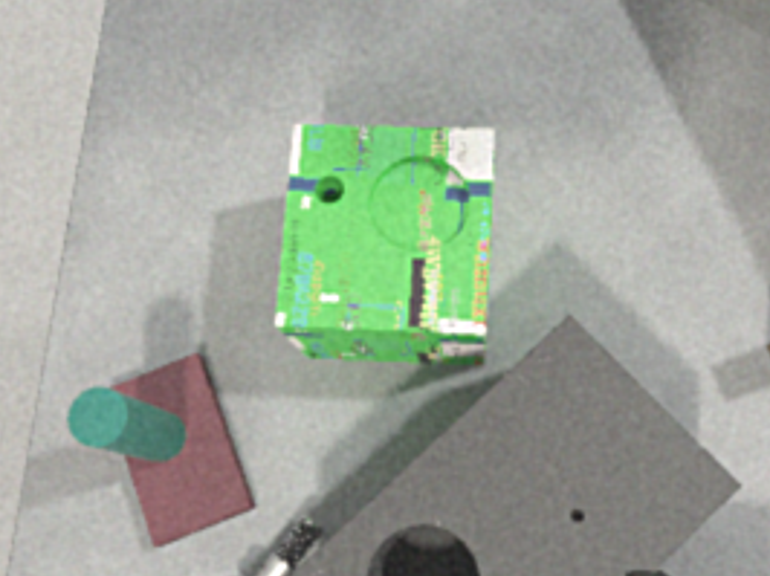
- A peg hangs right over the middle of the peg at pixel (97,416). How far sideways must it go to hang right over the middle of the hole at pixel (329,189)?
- Around 12.0 cm
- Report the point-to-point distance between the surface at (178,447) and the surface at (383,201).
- Around 13.6 cm
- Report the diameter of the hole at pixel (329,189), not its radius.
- Around 1.2 cm
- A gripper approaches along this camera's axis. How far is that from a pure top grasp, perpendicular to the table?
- Around 17 degrees
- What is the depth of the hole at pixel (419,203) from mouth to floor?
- Around 0.6 cm
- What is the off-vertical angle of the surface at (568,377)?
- Around 90 degrees
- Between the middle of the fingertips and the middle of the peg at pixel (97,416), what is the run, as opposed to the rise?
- Around 14.2 cm
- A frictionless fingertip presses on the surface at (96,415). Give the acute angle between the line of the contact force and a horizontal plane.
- Around 90 degrees
